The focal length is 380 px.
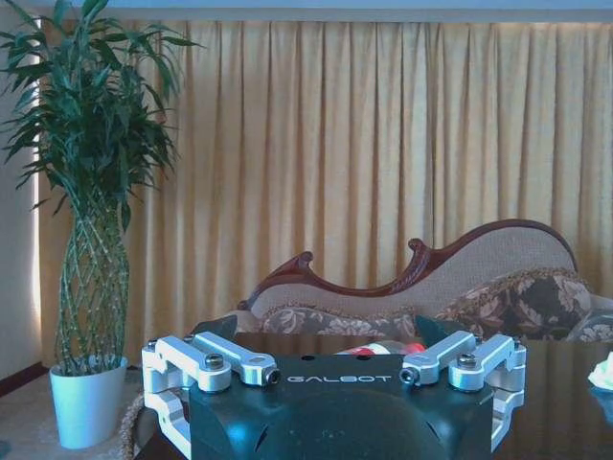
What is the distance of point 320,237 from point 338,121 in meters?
0.745

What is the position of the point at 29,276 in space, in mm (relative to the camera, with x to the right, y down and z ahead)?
(-1766, 263, 2361)

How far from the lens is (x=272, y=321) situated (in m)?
1.610

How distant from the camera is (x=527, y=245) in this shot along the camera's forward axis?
1812 mm

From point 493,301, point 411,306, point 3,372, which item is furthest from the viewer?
point 3,372

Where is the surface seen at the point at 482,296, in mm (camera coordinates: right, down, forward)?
(752, 267, 1621)

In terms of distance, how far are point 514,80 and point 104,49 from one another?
2375 mm

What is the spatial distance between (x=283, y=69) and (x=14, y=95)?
5.271 feet

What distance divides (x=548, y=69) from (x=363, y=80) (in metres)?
1.177

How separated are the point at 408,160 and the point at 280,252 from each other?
99.5cm

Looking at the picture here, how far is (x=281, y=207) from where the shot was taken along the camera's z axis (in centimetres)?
241.0

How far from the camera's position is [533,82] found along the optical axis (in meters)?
2.385

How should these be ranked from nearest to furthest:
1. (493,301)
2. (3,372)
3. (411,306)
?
1. (493,301)
2. (411,306)
3. (3,372)

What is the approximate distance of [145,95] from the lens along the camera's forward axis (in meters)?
2.313

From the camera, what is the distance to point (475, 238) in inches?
73.32

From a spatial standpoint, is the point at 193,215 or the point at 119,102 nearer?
the point at 119,102

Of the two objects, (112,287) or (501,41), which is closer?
(112,287)

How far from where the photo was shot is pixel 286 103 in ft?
7.862

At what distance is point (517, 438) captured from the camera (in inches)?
15.10

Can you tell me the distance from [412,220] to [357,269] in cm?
45.9

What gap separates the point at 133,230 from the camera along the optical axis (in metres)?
2.393

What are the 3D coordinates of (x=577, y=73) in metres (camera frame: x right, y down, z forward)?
(1.705, -1.026, 2.371)

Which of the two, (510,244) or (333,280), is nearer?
(510,244)
